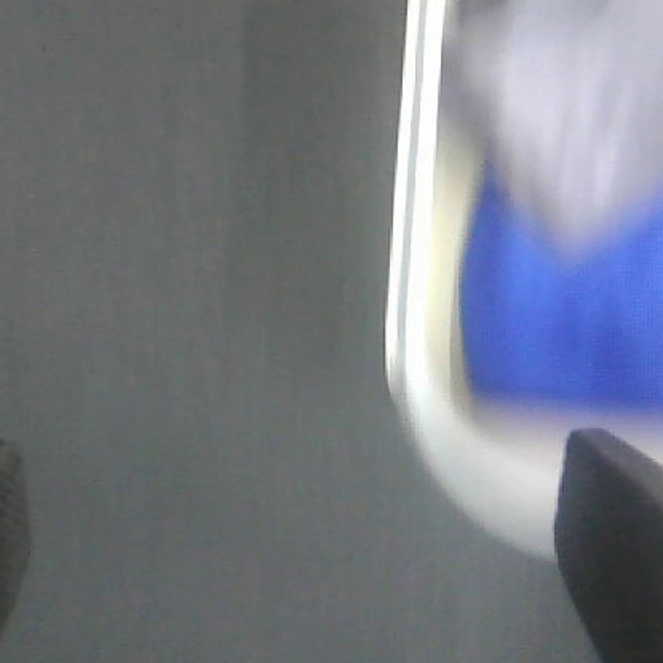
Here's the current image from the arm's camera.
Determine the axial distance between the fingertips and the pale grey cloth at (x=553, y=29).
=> Approximately 297 mm
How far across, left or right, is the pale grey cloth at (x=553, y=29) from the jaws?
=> Right: 133 mm
